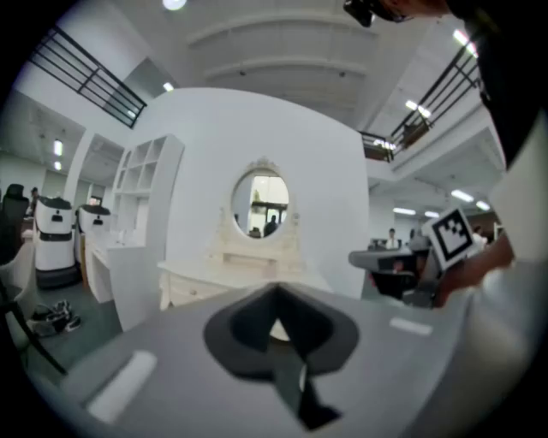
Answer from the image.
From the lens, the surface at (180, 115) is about 131.4 cm away.
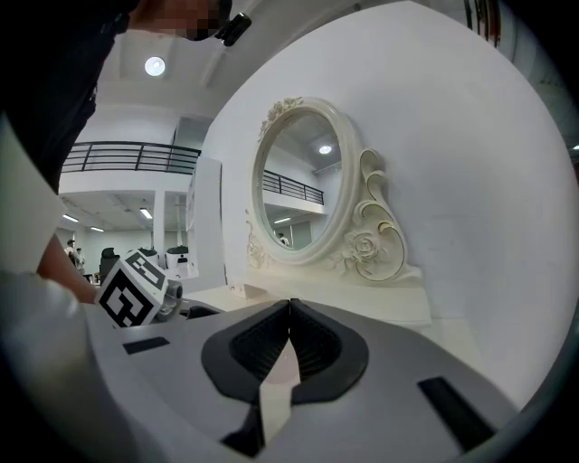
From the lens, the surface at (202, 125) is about 353.0 cm away.
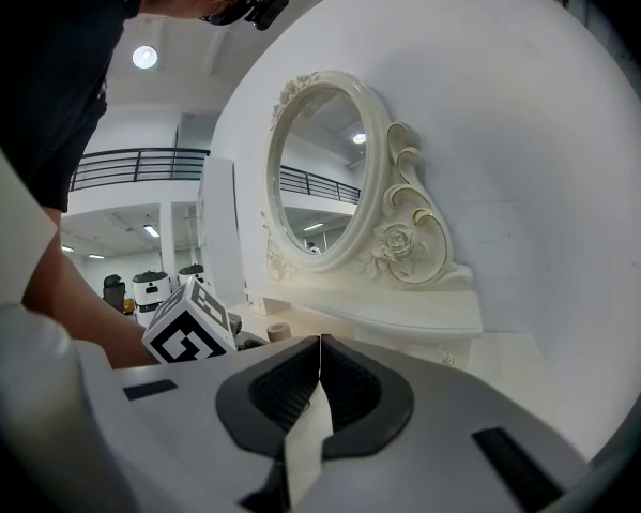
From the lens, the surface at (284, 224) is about 61.7 cm away.
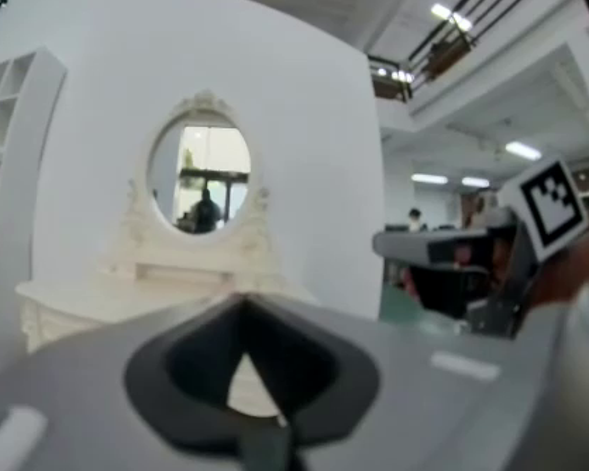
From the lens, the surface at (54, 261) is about 67.8 cm away.
